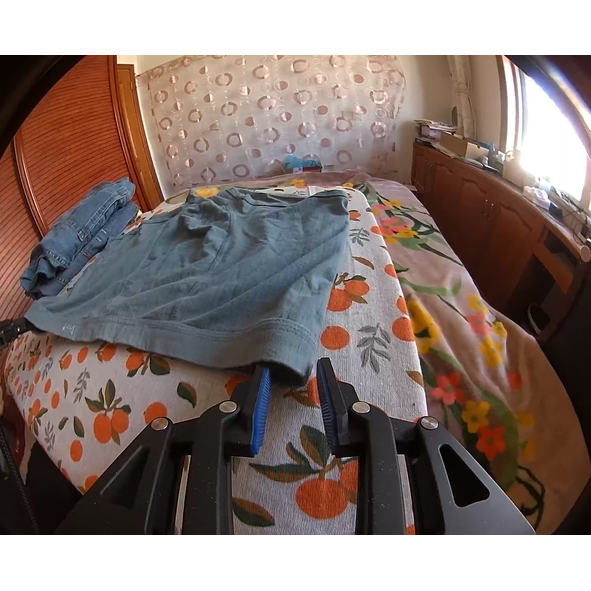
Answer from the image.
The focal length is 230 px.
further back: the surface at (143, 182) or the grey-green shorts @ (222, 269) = surface at (143, 182)
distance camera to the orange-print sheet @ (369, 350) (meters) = 0.147
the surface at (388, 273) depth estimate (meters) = 0.197
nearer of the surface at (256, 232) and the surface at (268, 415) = surface at (268, 415)
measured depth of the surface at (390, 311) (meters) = 0.167
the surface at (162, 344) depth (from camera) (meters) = 0.161
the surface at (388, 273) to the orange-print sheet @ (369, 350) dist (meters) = 0.087
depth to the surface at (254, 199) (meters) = 0.326
